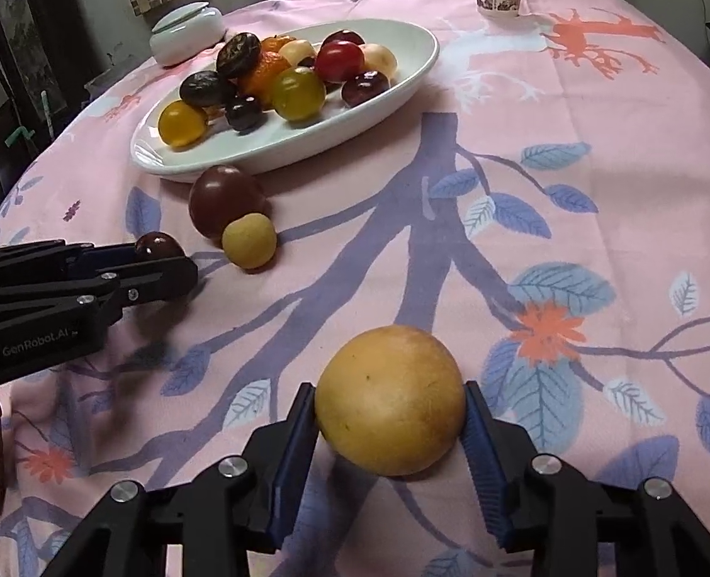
Point (614, 208) lies at a distance from the yellow-orange fruit seen at (391, 400) of about 0.14 m.
The distance of the pink floral tablecloth seen at (586, 148) from point (242, 206) is about 0.19 m.
Point (308, 313) and point (382, 477) are 0.07 m apart.
Point (308, 313) has a depth from the camera of 0.16 m.
In the real scene, point (401, 491) and point (592, 302) are separated by 0.10 m, point to point.
The yellow-orange fruit seen at (391, 400) lies at roughly 0.10 m from the camera.
